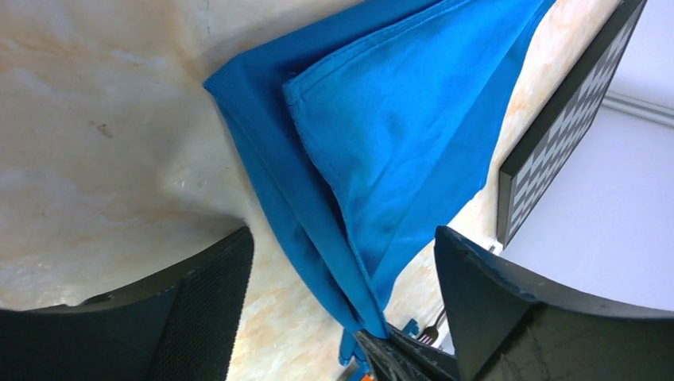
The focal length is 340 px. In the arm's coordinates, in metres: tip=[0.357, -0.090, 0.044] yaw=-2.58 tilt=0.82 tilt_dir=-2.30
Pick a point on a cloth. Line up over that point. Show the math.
Cloth: pixel (363, 102)
Spot straight below the gripper: (325, 223)
Error right in the image ≈ 0.031 m
Error up in the image ≈ 0.045 m
Image right, in the arm's axes = (cos(yaw), sin(yaw)) = (cos(-2.58), sin(-2.58)) = (-0.846, -0.533)
Image up, in the arm's axes = (-sin(yaw), cos(yaw)) = (0.533, -0.846)
Move = error right × image right + error up × image up = 0.031 × (-0.846, -0.533) + 0.045 × (0.533, -0.846) = (-0.002, -0.055) m
New position = tip + move = (0.357, -0.090) + (-0.002, -0.055) = (0.355, -0.145) m
Length of the move = √((-0.002)² + (-0.055)²) = 0.055 m
Lined up to begin with (within 0.02 m)? 0.055 ≥ 0.02, so no
